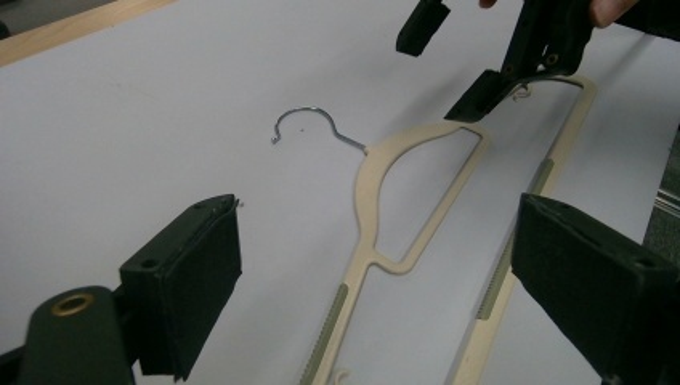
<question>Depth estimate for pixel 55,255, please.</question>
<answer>206 mm.</answer>
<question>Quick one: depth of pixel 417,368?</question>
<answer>178 mm.</answer>
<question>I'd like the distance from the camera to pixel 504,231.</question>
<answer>230 mm.</answer>
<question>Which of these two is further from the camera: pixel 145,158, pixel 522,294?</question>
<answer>Pixel 145,158.</answer>
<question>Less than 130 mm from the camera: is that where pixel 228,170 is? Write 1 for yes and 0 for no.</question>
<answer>0</answer>
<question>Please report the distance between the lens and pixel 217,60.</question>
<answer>334 mm.</answer>
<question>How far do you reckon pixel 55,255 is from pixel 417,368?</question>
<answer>218 mm.</answer>
